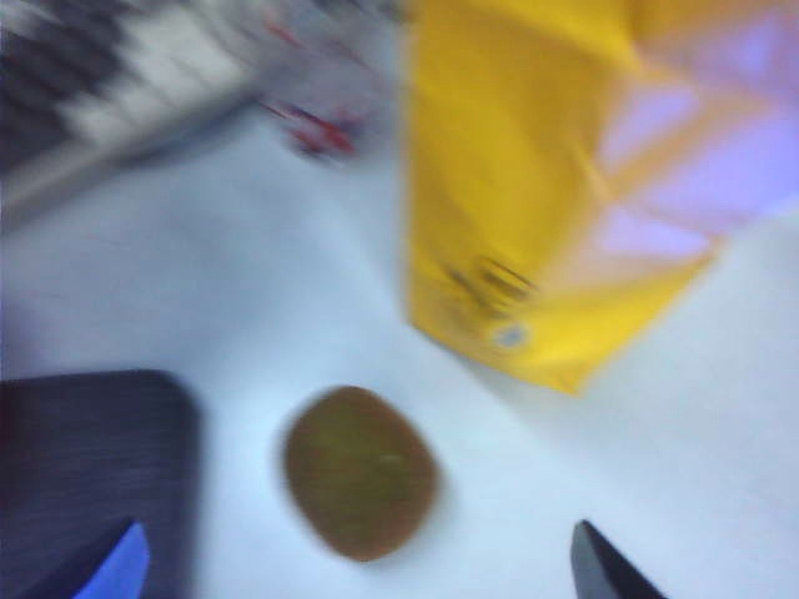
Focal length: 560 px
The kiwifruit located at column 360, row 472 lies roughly five inches from the fingertips.
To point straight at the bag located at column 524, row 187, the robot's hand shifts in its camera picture up.
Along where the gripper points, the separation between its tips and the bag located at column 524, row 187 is three inches.
